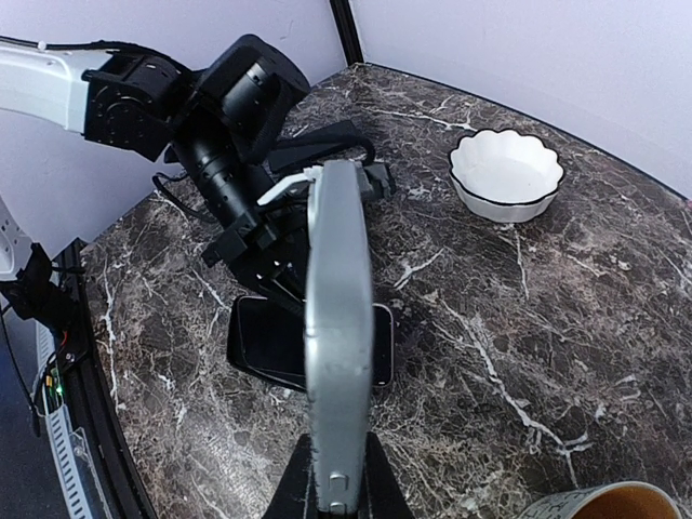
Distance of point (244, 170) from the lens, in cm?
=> 27.9 centimeters
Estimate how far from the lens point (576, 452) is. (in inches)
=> 9.2 inches
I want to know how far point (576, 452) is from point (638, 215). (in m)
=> 0.293 meters
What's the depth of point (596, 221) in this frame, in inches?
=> 14.1 inches
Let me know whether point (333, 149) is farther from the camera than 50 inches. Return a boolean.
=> false
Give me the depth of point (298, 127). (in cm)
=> 62.1 centimeters
